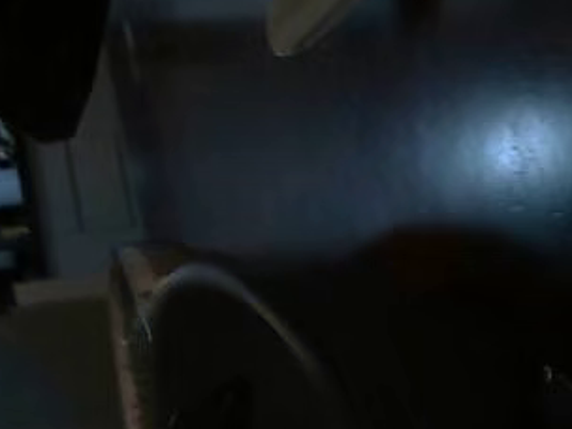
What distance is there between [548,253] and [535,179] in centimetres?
1.2

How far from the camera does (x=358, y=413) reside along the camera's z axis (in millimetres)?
116

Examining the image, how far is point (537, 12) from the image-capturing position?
116mm

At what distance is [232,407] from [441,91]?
75mm

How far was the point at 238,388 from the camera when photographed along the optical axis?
0.329 feet

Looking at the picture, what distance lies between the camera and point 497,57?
12.6cm

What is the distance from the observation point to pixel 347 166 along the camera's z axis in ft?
0.602

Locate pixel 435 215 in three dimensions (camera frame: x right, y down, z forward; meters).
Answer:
(0.029, 0.000, 0.145)

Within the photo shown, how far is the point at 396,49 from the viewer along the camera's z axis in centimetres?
15.8

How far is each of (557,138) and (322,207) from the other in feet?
0.305

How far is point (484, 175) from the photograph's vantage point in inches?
5.18

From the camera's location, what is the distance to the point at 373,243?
0.542 ft

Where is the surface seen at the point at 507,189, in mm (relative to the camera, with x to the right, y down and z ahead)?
(37, -4, 126)

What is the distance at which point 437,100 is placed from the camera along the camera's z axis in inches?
5.66

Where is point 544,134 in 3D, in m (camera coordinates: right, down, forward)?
(0.040, -0.012, 0.117)

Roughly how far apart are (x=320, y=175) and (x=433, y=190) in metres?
0.057
